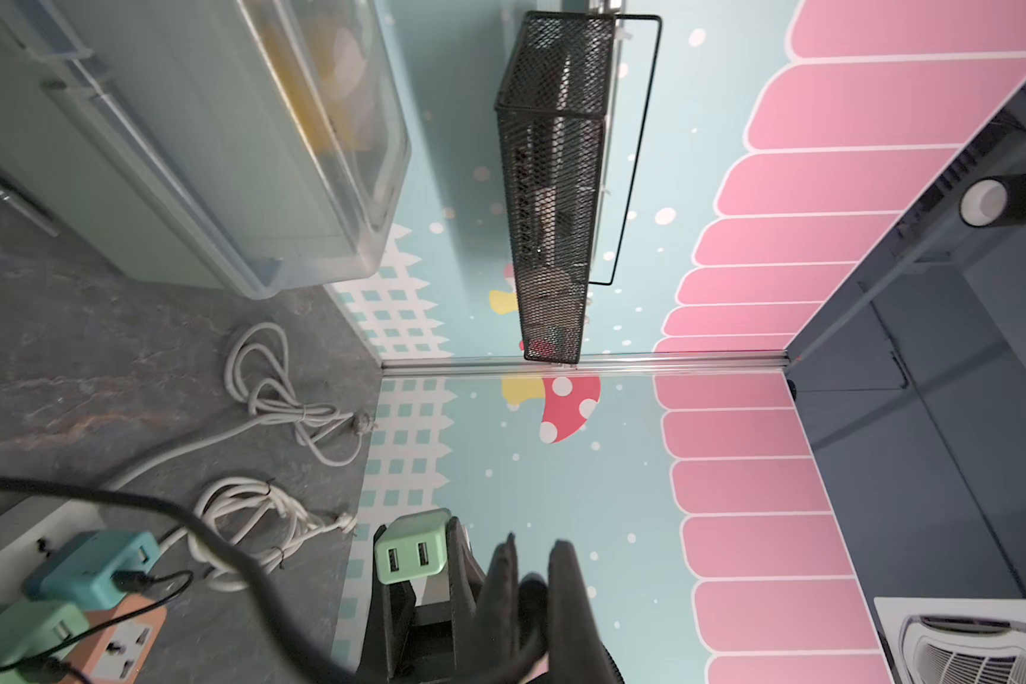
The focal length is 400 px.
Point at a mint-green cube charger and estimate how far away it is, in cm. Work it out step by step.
Location: (410, 550)
Edge pixels: (374, 554), (446, 540)
Span in pixels = √((446 − 374)² + (554 − 540)²) = 73 px
Real span ≈ 4.5 cm
Depth = focal length × real span / span in pixels = 400 × 4.5 / 73 = 24.7 cm
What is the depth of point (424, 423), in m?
0.908
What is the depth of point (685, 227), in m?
0.636
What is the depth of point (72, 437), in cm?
29.5
